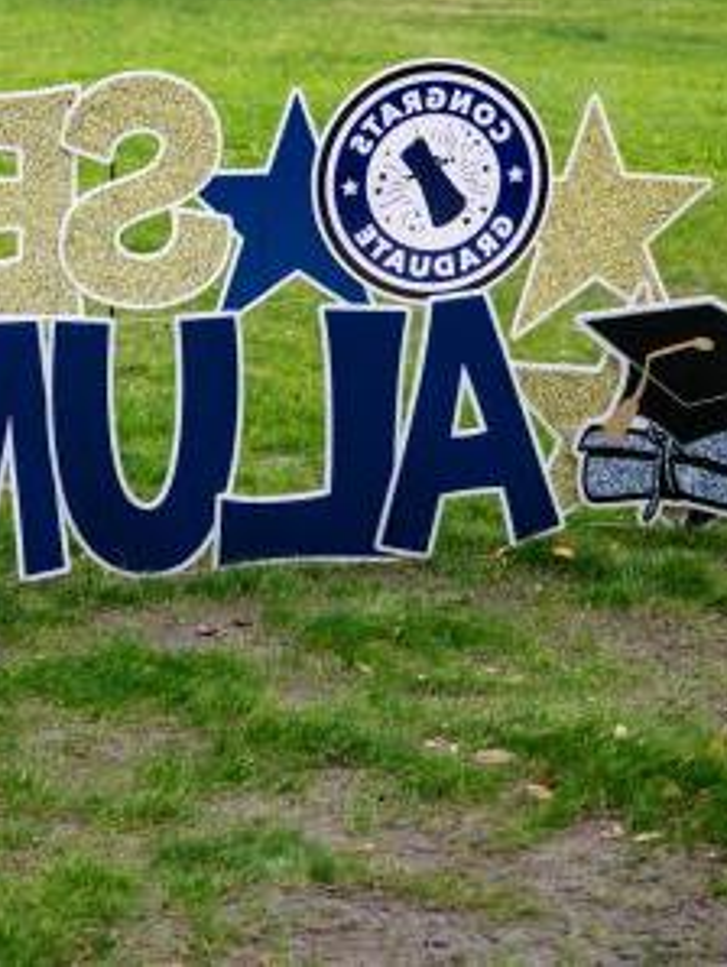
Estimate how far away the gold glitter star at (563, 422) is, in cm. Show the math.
Edge pixels: (566, 363), (566, 511)
Actual size ≈ 34.2 cm
Size in the image = 511 - 363 = 148 px
Focal length ≈ 2850 px
Distance = focal length × actual size / size in the image = 2850 × 34.2 / 148 = 658.6 cm
